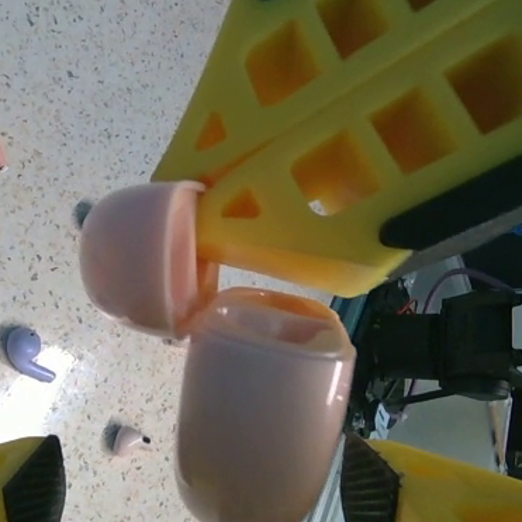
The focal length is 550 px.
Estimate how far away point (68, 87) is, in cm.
28.9
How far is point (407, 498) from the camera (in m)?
0.069
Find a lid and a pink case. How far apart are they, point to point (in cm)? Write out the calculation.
Lid: pixel (144, 259), depth ≈ 6.4 cm
Pink case: pixel (259, 421), depth ≈ 6.2 cm
Gap in the image plane ≈ 2.3 cm
Depth gap = 6.4 - 6.2 = 0.2 cm
Total distance = √(gap in the image plane² + depth gap²) = √(2.3² + 0.2²) = 2.3 cm
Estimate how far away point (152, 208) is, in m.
0.067
